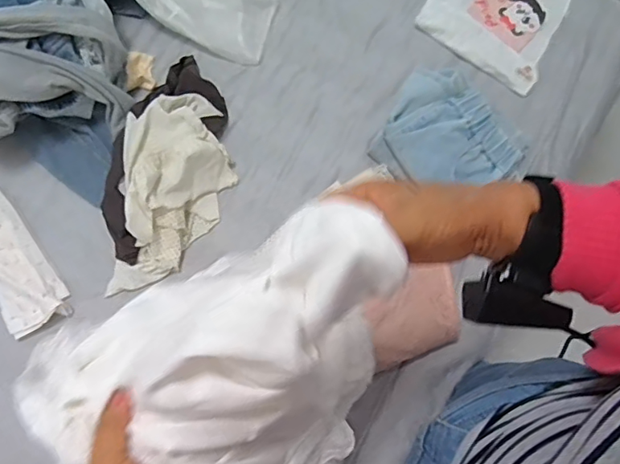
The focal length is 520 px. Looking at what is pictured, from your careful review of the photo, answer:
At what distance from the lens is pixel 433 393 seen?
2.500 ft

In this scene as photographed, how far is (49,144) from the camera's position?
840 mm

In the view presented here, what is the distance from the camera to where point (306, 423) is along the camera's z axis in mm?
495

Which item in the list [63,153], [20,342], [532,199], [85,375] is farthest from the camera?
[63,153]

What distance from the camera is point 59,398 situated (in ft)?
1.251

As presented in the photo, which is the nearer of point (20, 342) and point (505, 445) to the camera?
point (505, 445)

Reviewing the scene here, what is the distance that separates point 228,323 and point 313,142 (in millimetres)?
576

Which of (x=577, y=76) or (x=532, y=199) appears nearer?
(x=532, y=199)

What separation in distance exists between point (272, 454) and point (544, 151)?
26.61 inches

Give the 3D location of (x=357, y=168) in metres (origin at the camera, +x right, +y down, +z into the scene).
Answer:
(0.077, -0.103, 0.834)

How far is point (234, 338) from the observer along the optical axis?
308 millimetres

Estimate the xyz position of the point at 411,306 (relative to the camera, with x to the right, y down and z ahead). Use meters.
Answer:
(0.139, 0.101, 0.714)

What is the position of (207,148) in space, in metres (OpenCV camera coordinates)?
(-0.151, -0.125, 0.776)

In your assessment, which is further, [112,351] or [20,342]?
[20,342]

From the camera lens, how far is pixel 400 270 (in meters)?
0.296

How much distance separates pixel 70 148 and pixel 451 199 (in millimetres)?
705

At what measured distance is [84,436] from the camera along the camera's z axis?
37.4cm

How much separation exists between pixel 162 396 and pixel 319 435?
0.214m

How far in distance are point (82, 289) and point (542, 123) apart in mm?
773

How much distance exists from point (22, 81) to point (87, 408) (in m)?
0.526

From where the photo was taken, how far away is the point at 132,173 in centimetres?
74.1

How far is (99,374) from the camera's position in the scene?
0.395 m

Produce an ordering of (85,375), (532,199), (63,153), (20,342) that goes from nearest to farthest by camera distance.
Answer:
(532,199) < (85,375) < (20,342) < (63,153)
